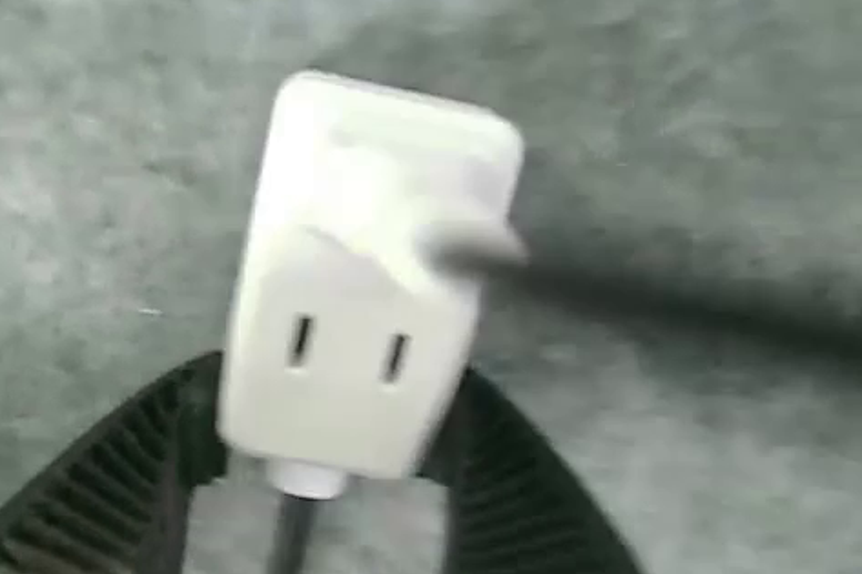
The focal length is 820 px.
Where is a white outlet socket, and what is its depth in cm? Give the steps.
Location: (341, 365)
Edge pixels: (334, 473), (413, 93)
Span in the image = sqrt((413 - 334)^2 + (473 - 93)^2) = 388 px
True span: about 5.1 cm
Distance from the camera = focal length * true span / span in the image = 820 * 5.1 / 388 = 10.8 cm
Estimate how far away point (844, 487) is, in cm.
12.9
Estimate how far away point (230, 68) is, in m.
0.114
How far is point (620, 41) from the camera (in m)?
0.110
